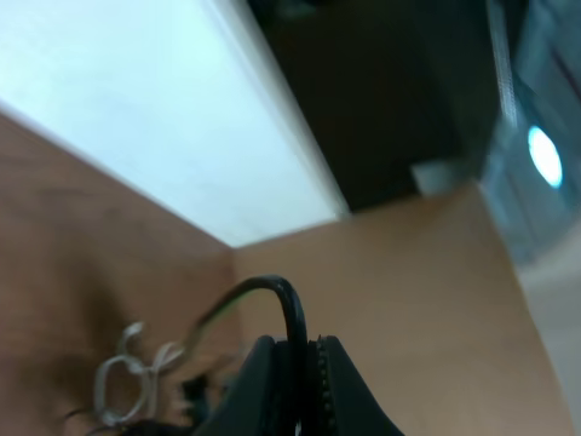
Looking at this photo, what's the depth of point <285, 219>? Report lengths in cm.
114.7 cm
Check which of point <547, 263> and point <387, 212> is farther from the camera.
point <547, 263>
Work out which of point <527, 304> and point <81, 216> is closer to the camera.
point <81, 216>
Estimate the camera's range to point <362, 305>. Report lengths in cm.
107.8 cm
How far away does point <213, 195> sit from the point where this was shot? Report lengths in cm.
93.9 cm
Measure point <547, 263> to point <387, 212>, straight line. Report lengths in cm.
107.0 cm
